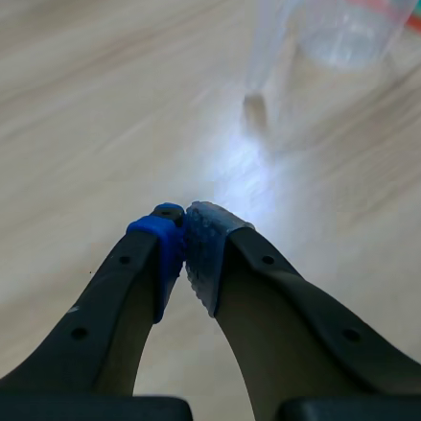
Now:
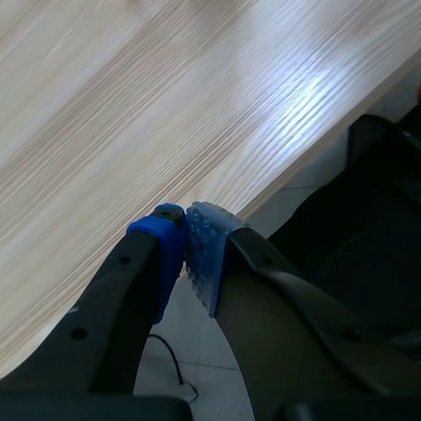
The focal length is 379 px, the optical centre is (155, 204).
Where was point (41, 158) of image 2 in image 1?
hidden
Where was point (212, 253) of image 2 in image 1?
on the gripper
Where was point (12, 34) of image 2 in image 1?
[62, 88]
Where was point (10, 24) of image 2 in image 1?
[58, 73]
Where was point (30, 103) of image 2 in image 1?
[88, 196]
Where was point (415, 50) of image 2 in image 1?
out of view
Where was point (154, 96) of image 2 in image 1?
[300, 256]
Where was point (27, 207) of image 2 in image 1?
hidden
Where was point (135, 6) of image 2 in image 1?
[256, 119]
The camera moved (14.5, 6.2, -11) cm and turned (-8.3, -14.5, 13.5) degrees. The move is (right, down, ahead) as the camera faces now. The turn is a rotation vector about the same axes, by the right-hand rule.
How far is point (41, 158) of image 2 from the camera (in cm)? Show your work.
Same point in image 1: hidden, so can't triangulate
Estimated depth ≈ 34.8 cm
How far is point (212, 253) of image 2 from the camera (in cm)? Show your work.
Same point in image 1: it moves with the camera, so can't triangulate
Estimated depth ≈ 10.6 cm
